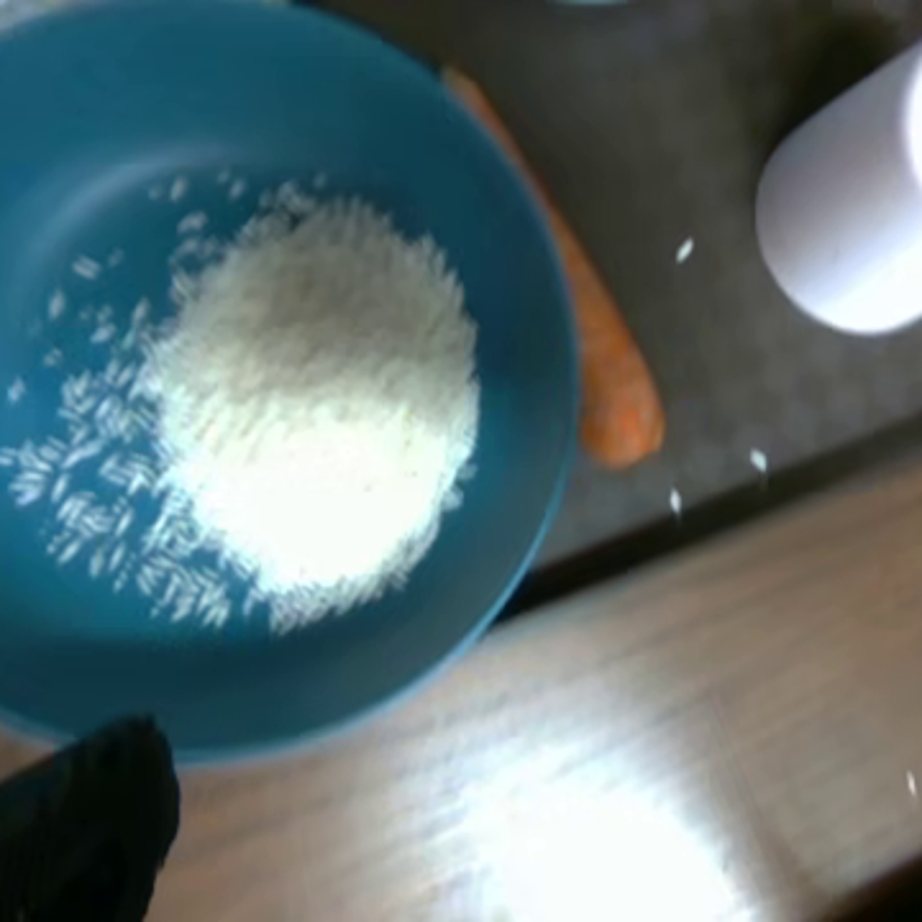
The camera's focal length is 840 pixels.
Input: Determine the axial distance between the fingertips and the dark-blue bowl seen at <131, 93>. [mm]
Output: Still 195 mm.
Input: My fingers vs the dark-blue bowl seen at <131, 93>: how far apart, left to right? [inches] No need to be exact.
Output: I'd say 5 in left.
